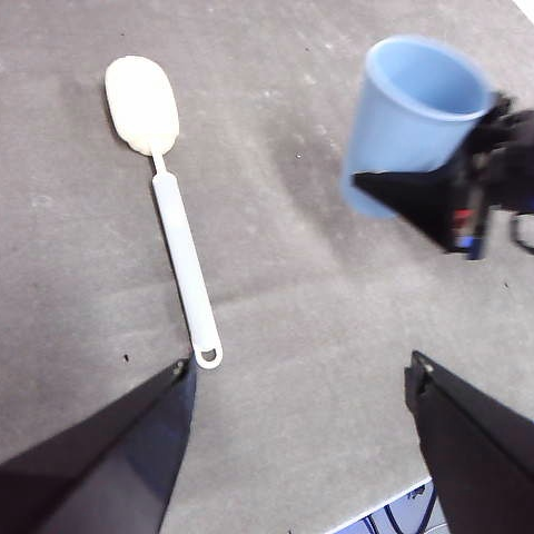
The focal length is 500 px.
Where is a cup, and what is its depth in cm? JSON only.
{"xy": [424, 95], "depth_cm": 39.4}
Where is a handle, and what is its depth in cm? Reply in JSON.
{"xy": [181, 249], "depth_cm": 38.1}
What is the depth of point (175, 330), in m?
0.363
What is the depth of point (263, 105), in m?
0.540
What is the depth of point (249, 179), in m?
0.474
